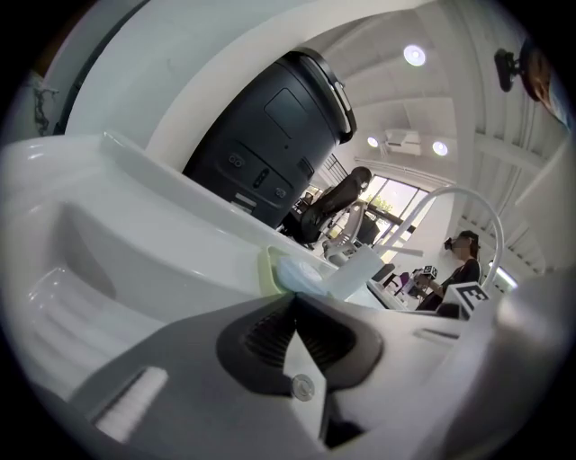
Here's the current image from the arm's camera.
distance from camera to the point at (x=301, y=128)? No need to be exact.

The point at (x=301, y=128) sits 45 cm from the camera.

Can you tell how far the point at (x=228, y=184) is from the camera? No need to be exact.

From the viewpoint of this photo, the point at (x=228, y=184) is 44 cm away.

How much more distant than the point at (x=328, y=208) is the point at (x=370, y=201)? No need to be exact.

In this image, the point at (x=370, y=201) is behind the point at (x=328, y=208) by roughly 439 cm.

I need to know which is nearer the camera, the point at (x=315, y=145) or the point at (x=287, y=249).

Out of the point at (x=315, y=145) and the point at (x=287, y=249), closest to the camera is the point at (x=287, y=249).

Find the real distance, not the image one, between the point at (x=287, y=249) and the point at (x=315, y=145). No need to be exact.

From the point at (x=287, y=249) to the point at (x=315, y=145) it is 50 cm.

